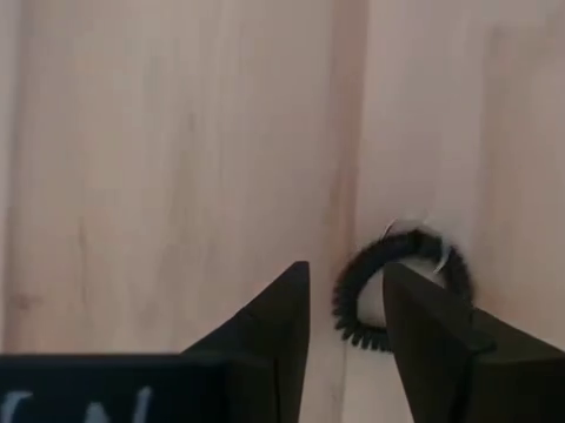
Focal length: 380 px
> Q: fingertip offset to the loose black keychain located at x=353, y=284 in gripper frame? [mm]
5 to the right, 22 down, 34 forward
